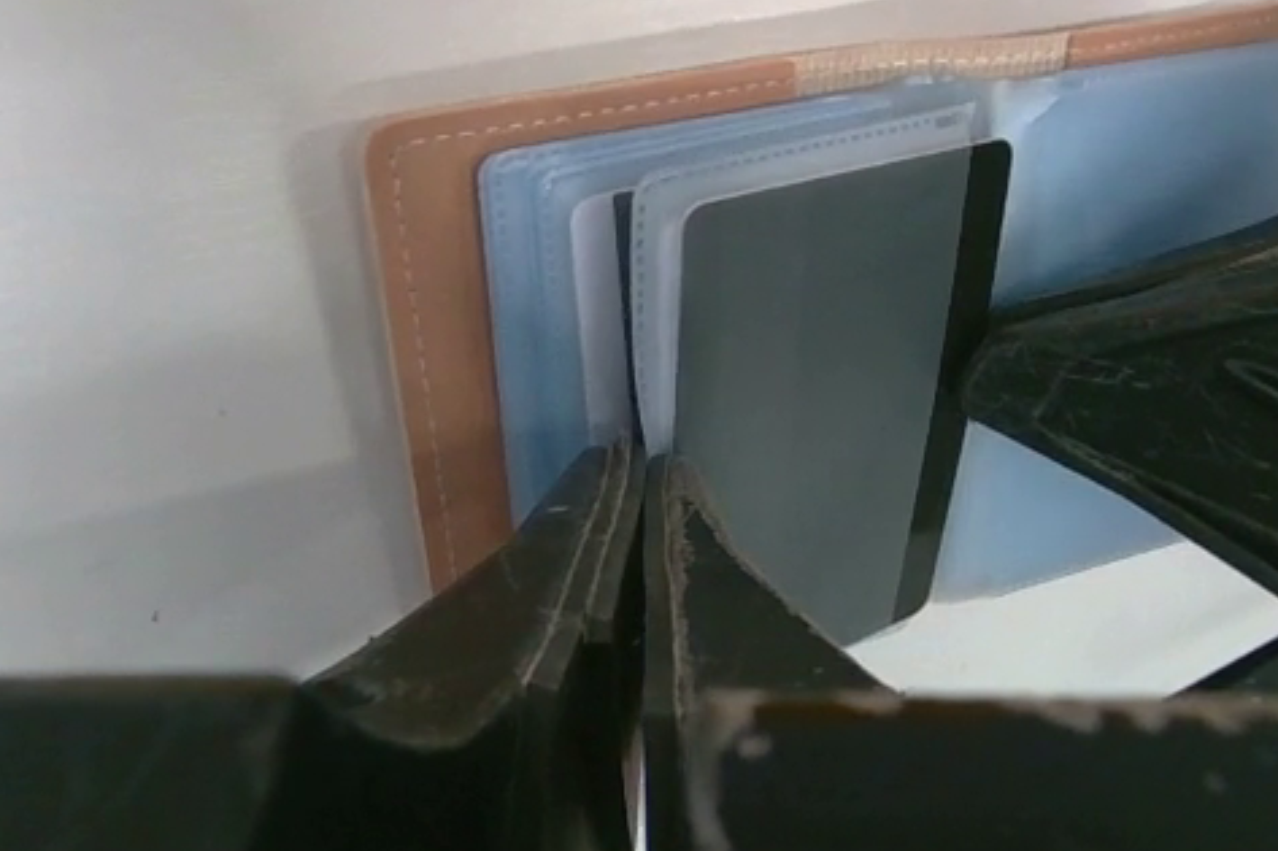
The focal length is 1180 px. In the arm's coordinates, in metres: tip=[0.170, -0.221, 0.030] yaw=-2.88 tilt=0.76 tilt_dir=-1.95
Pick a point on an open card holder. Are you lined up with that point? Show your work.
Open card holder: at (444, 303)
Where the gripper would land, going straight down: (569, 412)
Gap right in the image: about -0.019 m
Gap up in the image: about 0.019 m
Image right, in the arm's axes = (cos(yaw), sin(yaw)) = (cos(-2.88), sin(-2.88)) = (-0.966, -0.259)
Image up, in the arm's axes = (-sin(yaw), cos(yaw)) = (0.259, -0.966)
Move = gap right * image right + gap up * image up = -0.019 * (-0.966, -0.259) + 0.019 * (0.259, -0.966) = (0.023, -0.013) m
Target = tip + move = (0.170, -0.221) + (0.023, -0.013) = (0.193, -0.234) m
Length of the move = sqrt(0.023^2 + (-0.013)^2) = 0.026 m
Lined up (within 0.02 m)? 0.026 >= 0.02, so no
